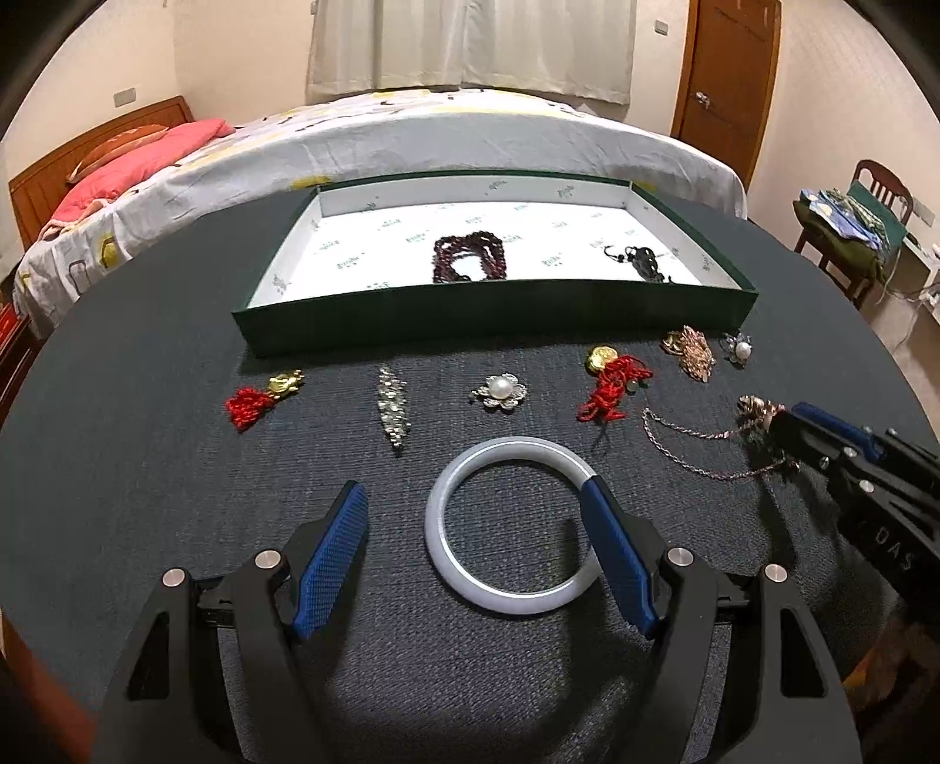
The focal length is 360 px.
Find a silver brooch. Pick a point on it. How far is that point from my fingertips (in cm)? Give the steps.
Where the fingertips would meet: at (473, 487), depth ≈ 13.1 cm
Silver brooch: at (504, 394), depth ≈ 16.1 cm
Ahead = object depth − fingertip depth = 16.1 − 13.1 = 3.0 cm
Right of the fingertips ≈ 1.4 cm
Down from the fingertips ≈ -3.4 cm
Total distance = √(ahead² + right² + down²) = √(3.0² + 1.4² + (-3.4)²) = 4.7 cm
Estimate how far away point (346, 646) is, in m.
0.095
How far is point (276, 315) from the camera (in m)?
0.158
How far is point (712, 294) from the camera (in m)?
0.183
